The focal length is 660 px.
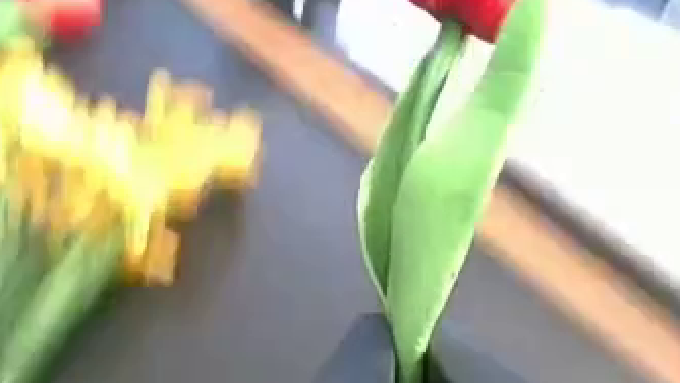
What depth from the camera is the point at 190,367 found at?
0.248 metres

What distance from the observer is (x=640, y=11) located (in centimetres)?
290.5

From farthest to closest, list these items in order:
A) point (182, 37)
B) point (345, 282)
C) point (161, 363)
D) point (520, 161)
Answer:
point (182, 37)
point (520, 161)
point (345, 282)
point (161, 363)

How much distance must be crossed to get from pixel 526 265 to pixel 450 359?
245 mm

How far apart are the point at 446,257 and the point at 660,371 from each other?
22.9 cm

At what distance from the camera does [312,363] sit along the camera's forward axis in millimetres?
256

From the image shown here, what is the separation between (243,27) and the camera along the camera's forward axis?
0.460 metres

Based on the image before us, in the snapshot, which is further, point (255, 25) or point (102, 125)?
point (255, 25)

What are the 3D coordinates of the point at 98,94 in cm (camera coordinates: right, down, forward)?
(-13.5, -5.4, 37.9)

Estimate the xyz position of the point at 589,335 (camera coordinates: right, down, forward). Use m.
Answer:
(0.111, 0.064, 0.288)

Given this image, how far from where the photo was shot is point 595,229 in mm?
324

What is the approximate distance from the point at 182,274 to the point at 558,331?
0.166 m

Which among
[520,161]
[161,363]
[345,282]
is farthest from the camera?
[520,161]

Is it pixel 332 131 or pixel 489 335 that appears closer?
pixel 489 335

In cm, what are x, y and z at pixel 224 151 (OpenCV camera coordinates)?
(-5.4, -1.8, 31.9)

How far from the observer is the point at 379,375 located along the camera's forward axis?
0.076 metres

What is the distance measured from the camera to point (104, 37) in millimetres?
428

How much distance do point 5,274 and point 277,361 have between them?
0.342 feet

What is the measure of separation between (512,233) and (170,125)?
17.3 centimetres

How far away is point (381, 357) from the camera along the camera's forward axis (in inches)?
3.20

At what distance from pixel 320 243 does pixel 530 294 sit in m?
0.100

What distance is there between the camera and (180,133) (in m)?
0.309

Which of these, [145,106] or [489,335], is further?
[145,106]
